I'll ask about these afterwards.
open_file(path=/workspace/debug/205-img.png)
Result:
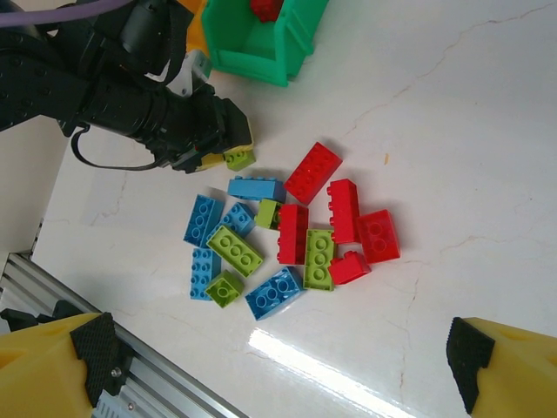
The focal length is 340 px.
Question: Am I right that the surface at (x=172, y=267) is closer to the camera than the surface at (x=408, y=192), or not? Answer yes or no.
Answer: No

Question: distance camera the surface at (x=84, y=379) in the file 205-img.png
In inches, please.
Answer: 3 inches

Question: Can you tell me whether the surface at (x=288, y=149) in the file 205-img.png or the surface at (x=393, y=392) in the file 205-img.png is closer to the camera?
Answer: The surface at (x=393, y=392) in the file 205-img.png

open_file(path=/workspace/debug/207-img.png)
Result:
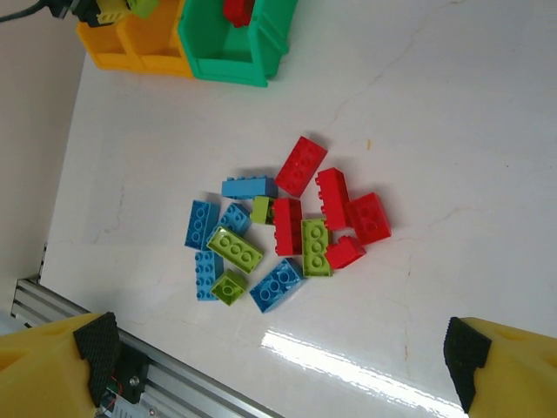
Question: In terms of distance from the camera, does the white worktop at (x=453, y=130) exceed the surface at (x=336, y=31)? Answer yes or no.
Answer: No

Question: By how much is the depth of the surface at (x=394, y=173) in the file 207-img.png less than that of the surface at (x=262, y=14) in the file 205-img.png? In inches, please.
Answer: 3 inches

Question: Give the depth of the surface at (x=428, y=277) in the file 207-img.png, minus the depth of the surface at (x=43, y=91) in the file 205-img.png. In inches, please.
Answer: 4 inches

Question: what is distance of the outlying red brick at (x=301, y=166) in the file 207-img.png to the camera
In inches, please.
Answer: 15 inches

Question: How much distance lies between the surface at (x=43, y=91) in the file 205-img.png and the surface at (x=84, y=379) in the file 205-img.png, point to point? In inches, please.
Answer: 9 inches

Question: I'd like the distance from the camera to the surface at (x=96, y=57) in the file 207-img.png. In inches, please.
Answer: 23 inches

